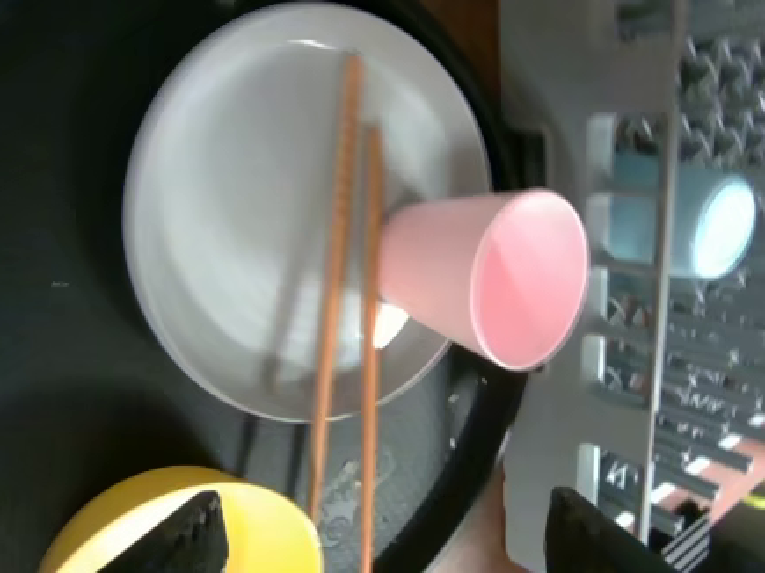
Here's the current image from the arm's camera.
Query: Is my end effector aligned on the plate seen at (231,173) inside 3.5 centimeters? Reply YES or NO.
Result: NO
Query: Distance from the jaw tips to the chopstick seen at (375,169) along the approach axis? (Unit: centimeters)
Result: 21.9 centimeters
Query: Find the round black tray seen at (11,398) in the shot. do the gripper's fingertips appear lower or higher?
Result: lower
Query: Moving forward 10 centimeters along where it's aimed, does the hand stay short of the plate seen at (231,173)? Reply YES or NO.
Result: YES
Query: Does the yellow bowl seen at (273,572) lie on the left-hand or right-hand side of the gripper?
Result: left
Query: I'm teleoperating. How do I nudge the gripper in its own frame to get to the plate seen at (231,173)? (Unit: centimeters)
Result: left: 6.8 centimeters, up: 2.0 centimeters and forward: 17.7 centimeters
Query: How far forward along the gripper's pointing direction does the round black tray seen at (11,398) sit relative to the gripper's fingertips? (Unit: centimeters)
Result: 11.0 centimeters
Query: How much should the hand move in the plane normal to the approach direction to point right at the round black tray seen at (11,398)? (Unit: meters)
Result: left: 0.145 meters and down: 0.051 meters
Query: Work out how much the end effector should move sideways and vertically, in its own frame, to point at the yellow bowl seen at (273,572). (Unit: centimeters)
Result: left: 5.5 centimeters and down: 15.8 centimeters
